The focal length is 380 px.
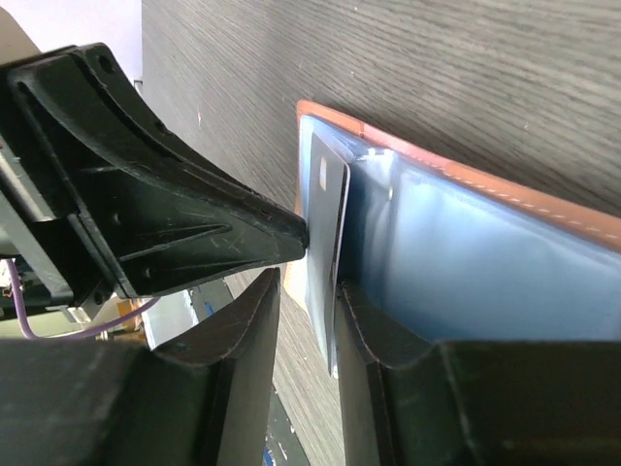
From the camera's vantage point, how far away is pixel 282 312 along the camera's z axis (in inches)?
9.11

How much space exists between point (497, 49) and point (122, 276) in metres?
0.158

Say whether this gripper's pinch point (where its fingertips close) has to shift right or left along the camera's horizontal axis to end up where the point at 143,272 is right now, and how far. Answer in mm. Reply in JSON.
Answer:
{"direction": "left", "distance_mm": 73}

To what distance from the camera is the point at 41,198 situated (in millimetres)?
129

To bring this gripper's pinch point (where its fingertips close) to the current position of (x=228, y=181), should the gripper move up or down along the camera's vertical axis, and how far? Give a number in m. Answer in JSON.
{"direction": "up", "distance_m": 0.041}

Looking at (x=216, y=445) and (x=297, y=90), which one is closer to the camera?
(x=216, y=445)

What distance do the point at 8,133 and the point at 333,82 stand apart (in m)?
0.118

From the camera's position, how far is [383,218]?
5.35 inches

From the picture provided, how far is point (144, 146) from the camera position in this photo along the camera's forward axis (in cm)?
14.8

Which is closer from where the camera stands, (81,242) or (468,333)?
(468,333)

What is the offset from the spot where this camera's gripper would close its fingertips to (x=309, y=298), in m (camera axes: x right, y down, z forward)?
(0.001, 0.014, 0.038)

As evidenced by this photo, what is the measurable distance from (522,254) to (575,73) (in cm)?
4.3

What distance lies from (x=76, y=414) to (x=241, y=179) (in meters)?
0.244

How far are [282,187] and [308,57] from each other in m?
0.069

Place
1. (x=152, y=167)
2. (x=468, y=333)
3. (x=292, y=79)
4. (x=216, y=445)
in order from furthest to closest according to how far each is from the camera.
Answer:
(x=292, y=79), (x=152, y=167), (x=468, y=333), (x=216, y=445)

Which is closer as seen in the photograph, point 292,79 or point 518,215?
point 518,215

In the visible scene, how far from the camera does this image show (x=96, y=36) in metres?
0.580

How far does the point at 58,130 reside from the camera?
0.432ft

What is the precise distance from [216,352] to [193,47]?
33.6 centimetres

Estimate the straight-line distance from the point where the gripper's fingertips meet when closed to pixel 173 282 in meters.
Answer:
0.065

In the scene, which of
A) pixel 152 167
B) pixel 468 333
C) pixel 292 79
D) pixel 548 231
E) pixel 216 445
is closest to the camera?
pixel 216 445

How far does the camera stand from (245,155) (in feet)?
0.836

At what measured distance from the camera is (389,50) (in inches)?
5.19

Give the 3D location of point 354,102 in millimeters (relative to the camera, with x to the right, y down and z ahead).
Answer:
(17, -52, 151)

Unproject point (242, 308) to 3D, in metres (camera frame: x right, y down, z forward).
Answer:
(-0.019, 0.020, 0.102)

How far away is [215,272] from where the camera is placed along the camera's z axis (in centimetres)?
17.3

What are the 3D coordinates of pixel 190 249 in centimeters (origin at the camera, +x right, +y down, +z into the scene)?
(-5.4, 0.7, 17.0)
